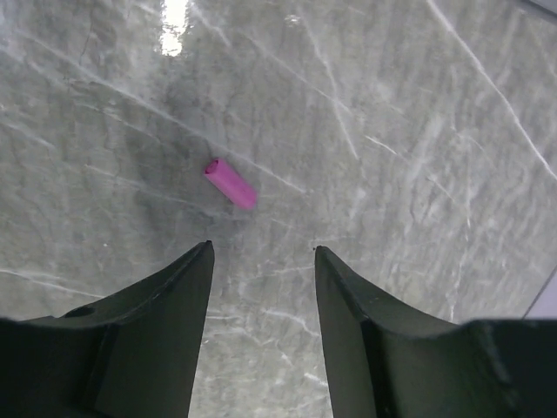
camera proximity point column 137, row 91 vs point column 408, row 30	point column 137, row 91
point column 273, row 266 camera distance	9.0 inches
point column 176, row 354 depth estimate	3.8 inches
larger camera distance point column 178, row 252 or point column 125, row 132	point column 178, row 252
